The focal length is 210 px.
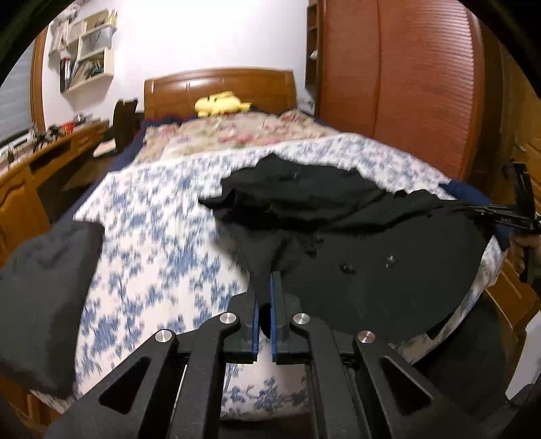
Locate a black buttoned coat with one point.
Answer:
[379,263]

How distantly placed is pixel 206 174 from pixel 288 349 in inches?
25.76

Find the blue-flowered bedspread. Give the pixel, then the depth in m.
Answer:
(152,243), 0.378 m

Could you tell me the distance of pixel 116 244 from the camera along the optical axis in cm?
36.7

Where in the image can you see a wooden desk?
(41,162)

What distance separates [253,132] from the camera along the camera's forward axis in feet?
4.096

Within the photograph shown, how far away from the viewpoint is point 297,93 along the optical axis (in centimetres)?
186.6

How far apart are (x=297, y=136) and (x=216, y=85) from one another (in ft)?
3.635

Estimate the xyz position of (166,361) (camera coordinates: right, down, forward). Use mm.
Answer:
(-35, 46, 56)

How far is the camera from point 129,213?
465 millimetres

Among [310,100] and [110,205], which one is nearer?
[110,205]

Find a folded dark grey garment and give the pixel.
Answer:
(44, 297)

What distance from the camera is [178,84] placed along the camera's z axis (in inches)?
56.62

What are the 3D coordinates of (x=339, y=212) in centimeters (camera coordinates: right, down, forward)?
(15.2, -3.6, 41.0)

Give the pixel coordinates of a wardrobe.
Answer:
(423, 84)

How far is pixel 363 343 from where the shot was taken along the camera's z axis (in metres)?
0.065

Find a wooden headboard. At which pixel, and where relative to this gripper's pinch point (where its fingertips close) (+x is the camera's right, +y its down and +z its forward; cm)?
[220,88], offset (-41.8, -133.7, 144.3)

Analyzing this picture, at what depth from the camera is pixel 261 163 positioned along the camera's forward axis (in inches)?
25.80

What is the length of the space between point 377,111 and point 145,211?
136.4 centimetres

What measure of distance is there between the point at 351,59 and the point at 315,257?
157.9 cm

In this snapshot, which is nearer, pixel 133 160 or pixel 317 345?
pixel 317 345

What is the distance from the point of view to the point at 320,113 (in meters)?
1.677

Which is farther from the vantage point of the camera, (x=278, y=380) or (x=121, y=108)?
(x=121, y=108)
